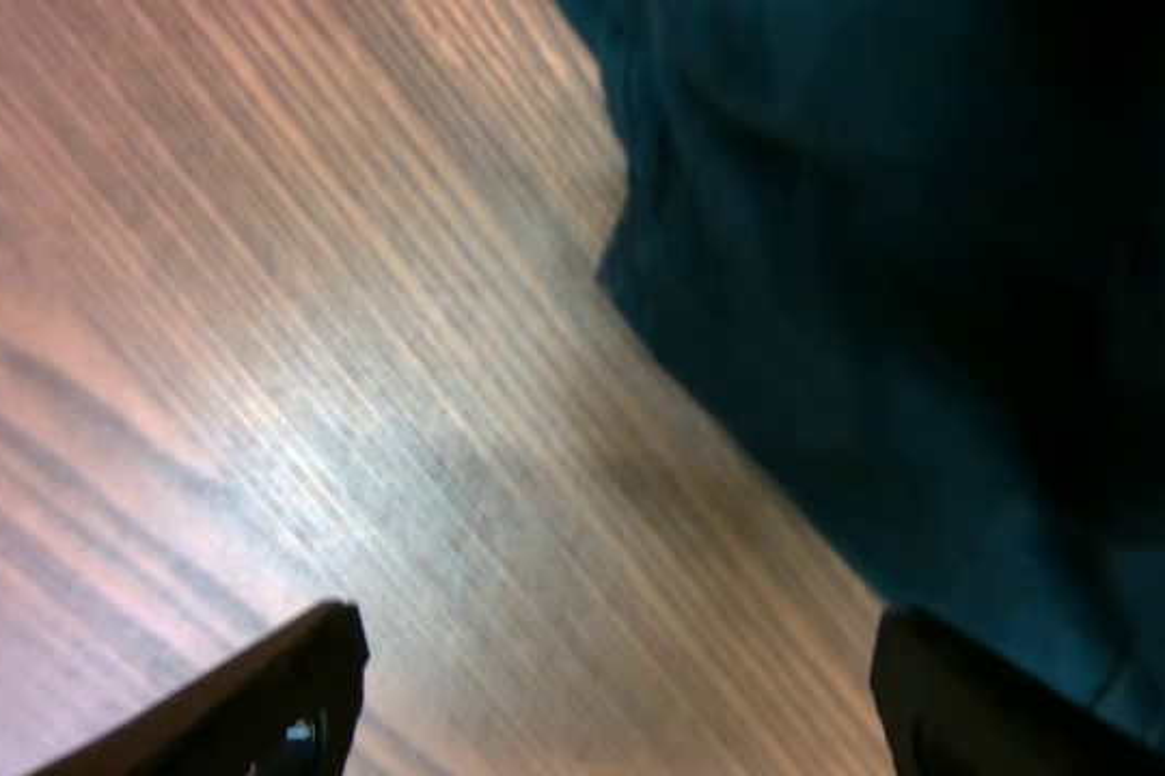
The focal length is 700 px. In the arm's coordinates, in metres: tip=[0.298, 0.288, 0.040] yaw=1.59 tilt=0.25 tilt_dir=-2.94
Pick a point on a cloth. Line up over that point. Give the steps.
Cloth: at (956, 270)
Where the gripper would land: (628, 514)
Error right in the image ≈ 0.060 m
Error up in the image ≈ 0.049 m
Image right, in the arm's axes = (cos(yaw), sin(yaw)) = (cos(1.59), sin(1.59)) = (-0.019, 1.000)
Image up, in the arm's axes = (-sin(yaw), cos(yaw)) = (-1.000, -0.019)
Move = error right × image right + error up × image up = 0.060 × (-0.019, 1.000) + 0.049 × (-1.000, -0.019) = (-0.050, 0.059) m
New position = tip + move = (0.298, 0.288) + (-0.050, 0.059) = (0.248, 0.347) m
Length of the move = √((-0.050)² + 0.059²) = 0.077 m
Lined up already (within 0.02 m)? 0.077 ≥ 0.02, so no
